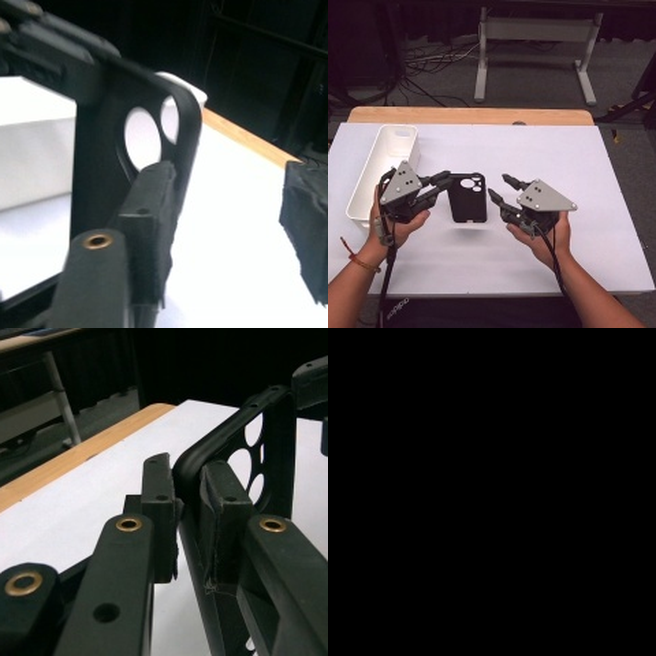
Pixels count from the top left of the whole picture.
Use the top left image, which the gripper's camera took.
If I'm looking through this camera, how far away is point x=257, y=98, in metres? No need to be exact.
1.60
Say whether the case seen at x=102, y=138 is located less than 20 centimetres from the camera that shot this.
Yes.
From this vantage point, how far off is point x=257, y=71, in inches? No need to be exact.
61
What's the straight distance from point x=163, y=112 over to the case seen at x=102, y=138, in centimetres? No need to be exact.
3
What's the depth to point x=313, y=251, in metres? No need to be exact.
0.07
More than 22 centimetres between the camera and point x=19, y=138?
Yes.
